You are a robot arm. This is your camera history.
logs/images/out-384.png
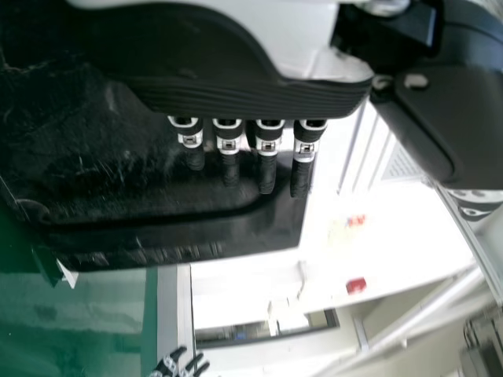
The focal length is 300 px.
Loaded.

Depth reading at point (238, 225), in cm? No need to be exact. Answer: 20 cm.
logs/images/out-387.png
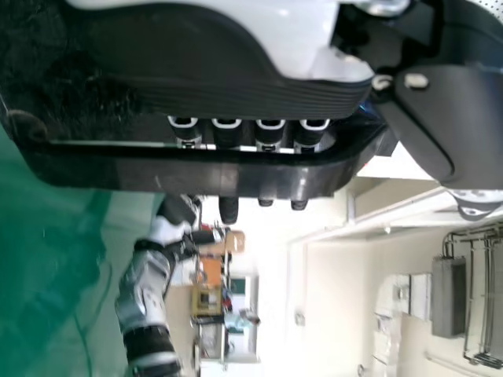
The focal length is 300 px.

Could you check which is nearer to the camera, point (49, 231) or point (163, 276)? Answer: Point (49, 231).
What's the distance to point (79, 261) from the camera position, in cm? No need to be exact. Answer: 33 cm.
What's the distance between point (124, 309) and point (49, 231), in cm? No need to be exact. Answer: 14 cm.
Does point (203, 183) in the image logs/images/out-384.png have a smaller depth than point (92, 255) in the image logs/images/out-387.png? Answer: Yes.
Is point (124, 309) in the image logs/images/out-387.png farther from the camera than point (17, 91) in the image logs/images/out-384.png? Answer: Yes.
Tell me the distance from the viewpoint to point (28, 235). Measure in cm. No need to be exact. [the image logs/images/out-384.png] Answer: 23 cm.
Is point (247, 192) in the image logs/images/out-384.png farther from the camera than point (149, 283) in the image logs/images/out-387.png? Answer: No.
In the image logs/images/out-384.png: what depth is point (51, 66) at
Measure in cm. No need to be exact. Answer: 14 cm.
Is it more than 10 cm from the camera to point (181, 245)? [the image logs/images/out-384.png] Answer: Yes.
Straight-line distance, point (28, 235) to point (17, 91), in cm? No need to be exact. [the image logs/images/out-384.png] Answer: 16 cm.
